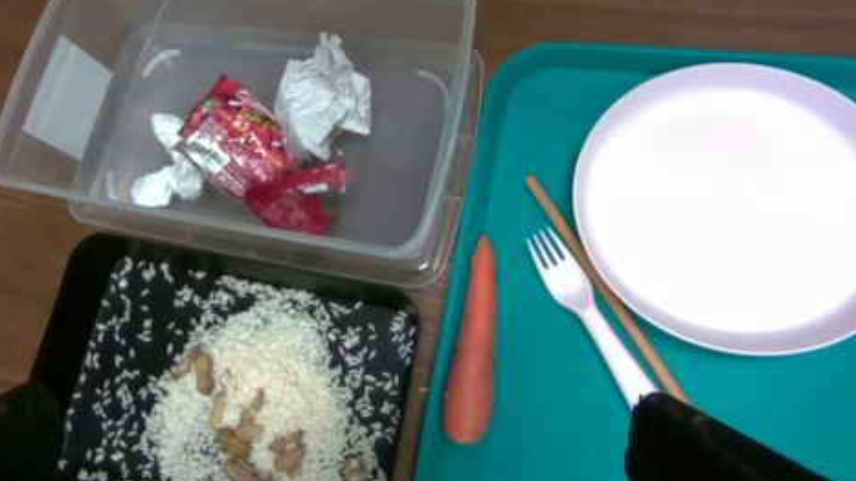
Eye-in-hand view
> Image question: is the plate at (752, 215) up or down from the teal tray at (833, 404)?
up
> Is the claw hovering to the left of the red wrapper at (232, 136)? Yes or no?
No.
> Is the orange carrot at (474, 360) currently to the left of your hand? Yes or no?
No.
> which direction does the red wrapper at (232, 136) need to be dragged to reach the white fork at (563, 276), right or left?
right
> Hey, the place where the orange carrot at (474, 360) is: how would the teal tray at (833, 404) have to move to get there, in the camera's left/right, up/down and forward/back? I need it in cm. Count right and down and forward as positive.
[-19.5, -1.7, +3.6]
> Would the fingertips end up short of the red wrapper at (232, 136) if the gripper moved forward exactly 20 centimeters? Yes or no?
Yes.
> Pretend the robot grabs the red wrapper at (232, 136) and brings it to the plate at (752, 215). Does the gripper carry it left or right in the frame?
right
